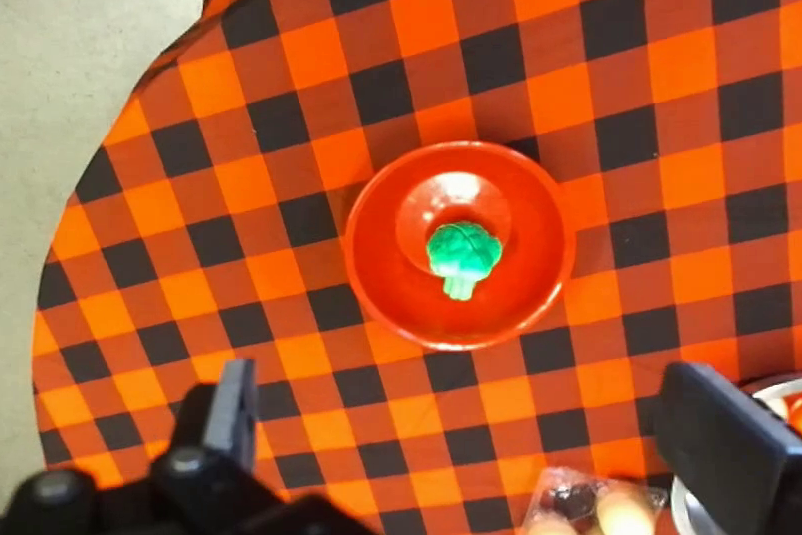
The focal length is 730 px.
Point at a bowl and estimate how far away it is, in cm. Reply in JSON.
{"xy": [525, 304], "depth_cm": 55.7}
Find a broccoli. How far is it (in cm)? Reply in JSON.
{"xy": [464, 255], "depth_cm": 53.8}
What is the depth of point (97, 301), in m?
0.674
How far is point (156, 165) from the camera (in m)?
0.604
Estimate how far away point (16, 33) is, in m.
1.272
